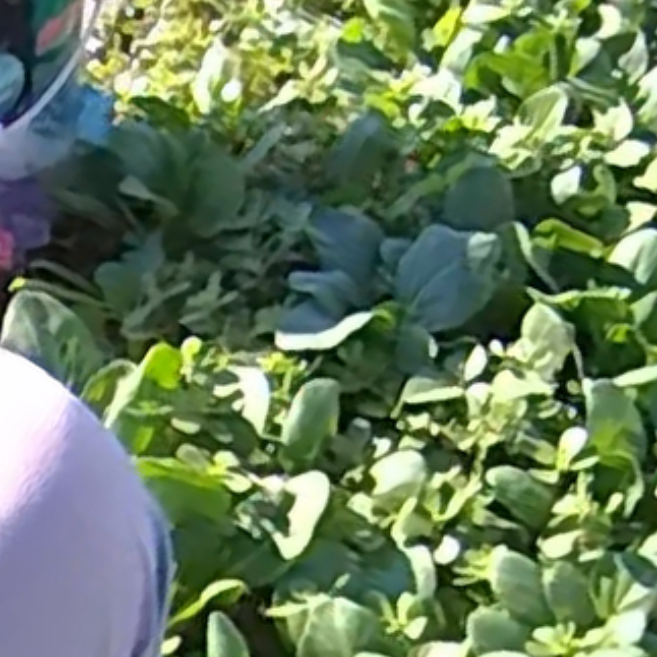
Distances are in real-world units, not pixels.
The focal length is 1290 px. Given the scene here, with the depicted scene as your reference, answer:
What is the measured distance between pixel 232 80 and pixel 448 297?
0.34m

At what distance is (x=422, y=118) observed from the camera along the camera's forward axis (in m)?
1.04

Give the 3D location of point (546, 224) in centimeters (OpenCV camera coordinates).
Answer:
(15.5, -7.4, 91.7)

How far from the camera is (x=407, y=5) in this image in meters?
1.22

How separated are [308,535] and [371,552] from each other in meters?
0.04

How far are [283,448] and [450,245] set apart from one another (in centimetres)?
20.3

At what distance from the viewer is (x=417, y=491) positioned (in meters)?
0.76

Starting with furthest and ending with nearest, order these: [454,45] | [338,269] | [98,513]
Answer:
[454,45], [338,269], [98,513]

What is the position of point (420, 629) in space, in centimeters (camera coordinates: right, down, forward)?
(4.9, 16.0, 68.7)

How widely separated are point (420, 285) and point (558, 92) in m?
0.27

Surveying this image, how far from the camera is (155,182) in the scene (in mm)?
975

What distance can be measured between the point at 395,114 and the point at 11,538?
30.55 inches

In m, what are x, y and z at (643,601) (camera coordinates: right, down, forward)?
(0.174, 0.150, 0.711)

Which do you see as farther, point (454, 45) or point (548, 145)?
point (454, 45)

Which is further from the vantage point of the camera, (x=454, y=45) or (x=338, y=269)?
(x=454, y=45)

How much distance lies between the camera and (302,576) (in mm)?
711

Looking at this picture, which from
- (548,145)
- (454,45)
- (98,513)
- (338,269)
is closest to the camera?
(98,513)

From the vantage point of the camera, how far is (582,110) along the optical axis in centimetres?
106.0

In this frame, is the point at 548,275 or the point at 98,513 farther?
the point at 548,275

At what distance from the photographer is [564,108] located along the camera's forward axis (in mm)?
1045

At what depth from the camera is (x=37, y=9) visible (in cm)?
91.2

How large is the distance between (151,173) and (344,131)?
169mm

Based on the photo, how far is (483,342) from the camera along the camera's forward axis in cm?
84.0
